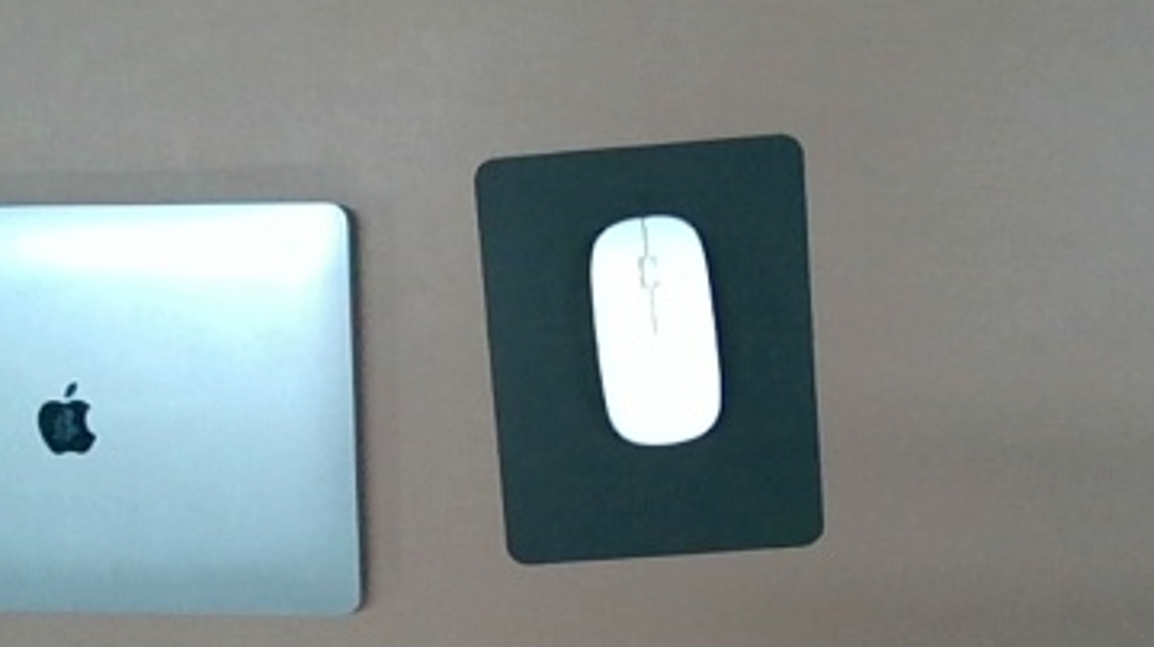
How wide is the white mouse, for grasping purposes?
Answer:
Somewhere near 5.8 centimetres.
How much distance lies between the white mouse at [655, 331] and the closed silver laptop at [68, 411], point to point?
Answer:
The distance is about 30.6 centimetres.
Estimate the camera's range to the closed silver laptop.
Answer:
It's 64.1 centimetres away.
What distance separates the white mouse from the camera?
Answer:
About 60.5 centimetres.
